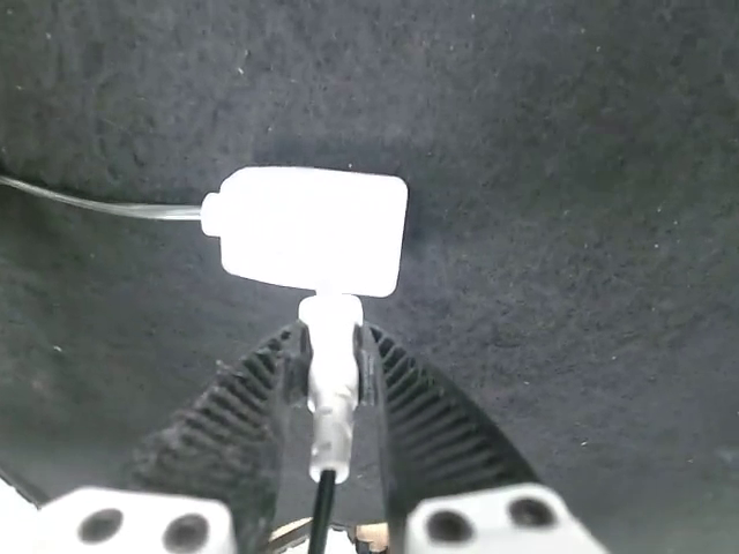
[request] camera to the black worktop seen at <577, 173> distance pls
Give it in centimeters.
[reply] 14.7
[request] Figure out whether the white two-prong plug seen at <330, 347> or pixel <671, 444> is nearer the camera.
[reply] white two-prong plug seen at <330, 347>
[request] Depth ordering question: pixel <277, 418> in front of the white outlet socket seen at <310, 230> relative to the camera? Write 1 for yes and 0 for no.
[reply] 1
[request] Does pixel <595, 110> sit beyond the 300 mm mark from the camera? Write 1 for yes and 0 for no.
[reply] 0
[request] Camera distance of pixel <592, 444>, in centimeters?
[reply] 21.5
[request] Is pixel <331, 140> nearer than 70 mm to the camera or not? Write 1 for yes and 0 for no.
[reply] 0
